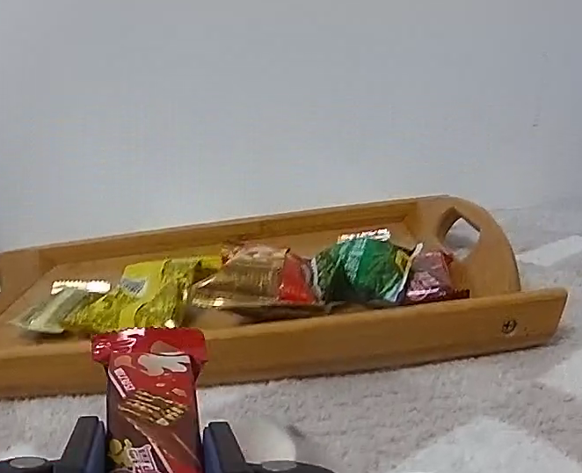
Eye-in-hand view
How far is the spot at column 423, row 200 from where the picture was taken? 20.4 inches.
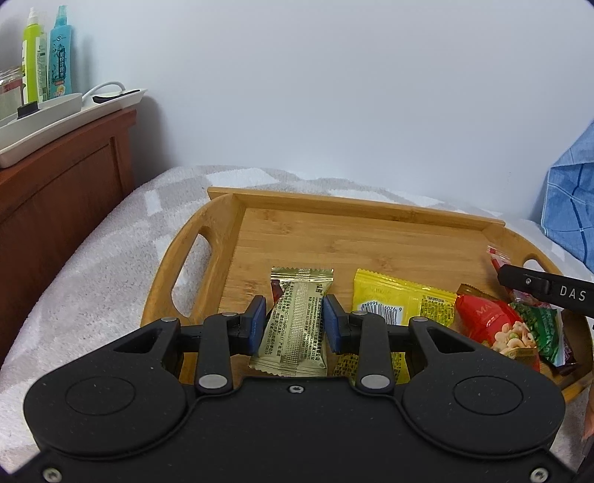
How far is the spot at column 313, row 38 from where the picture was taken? 13.2 inches.
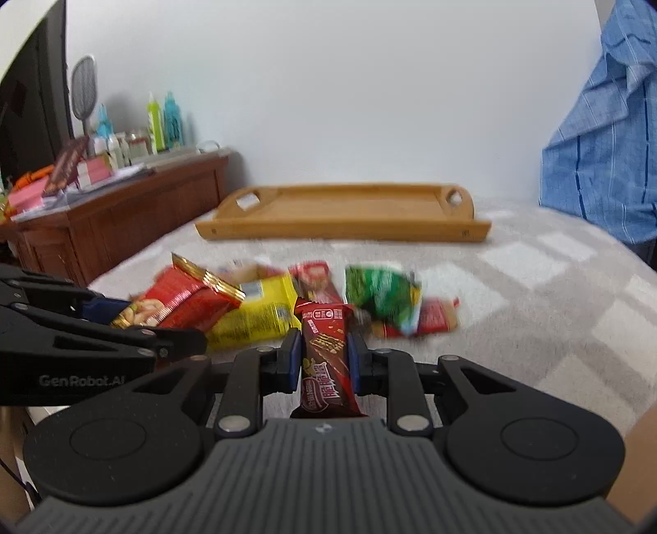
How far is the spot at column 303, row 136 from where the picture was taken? 29.0 inches.
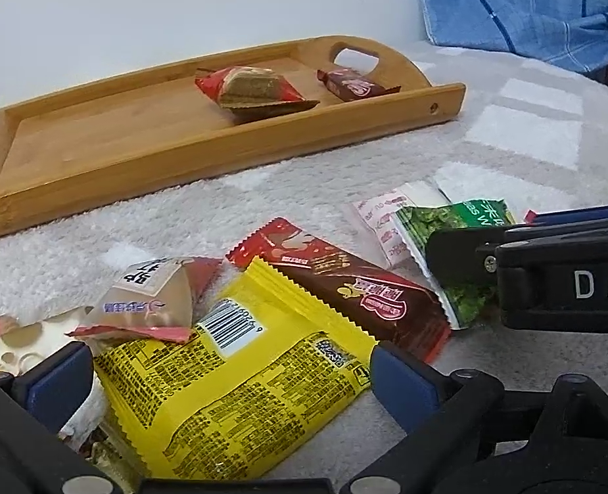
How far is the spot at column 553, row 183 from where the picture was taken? 10.6 inches.
